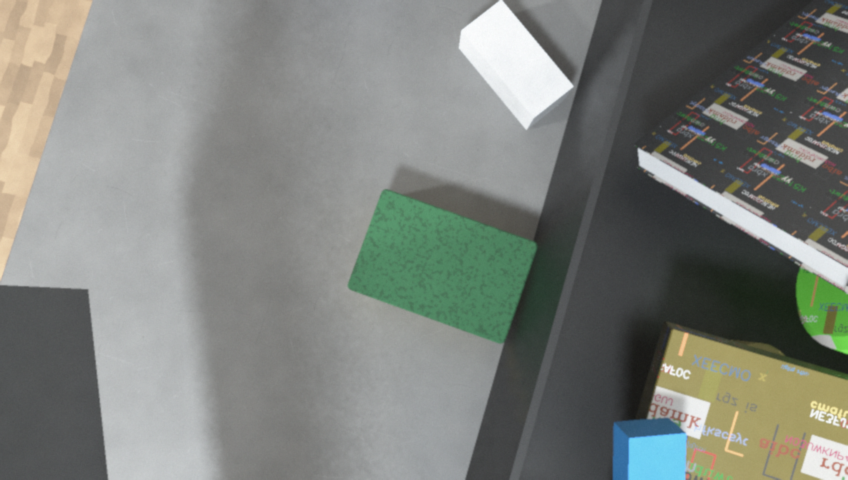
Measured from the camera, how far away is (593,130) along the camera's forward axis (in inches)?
16.06

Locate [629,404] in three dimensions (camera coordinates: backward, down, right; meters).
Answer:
(-0.518, 0.117, 0.147)

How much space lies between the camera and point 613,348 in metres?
0.521

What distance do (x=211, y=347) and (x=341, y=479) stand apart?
0.435 feet

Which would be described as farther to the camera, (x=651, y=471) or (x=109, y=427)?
(x=109, y=427)

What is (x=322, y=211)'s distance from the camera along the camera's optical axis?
20.98 inches

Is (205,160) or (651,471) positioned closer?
(651,471)

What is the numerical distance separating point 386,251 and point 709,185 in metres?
0.207

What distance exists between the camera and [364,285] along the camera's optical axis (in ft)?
1.601

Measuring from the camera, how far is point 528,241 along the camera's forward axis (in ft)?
1.610

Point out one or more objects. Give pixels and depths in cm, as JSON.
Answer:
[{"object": "block", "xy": [514, 64], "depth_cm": 50.7}]

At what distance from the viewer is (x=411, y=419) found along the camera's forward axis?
520mm

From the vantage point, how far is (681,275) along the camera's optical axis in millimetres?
526

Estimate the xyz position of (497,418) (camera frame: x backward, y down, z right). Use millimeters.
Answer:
(-447, 110, 45)

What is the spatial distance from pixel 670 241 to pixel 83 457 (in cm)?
40.2

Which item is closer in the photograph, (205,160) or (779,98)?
(779,98)

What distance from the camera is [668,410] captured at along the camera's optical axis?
0.432 meters

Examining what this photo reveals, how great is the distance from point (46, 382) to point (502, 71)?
0.340 metres
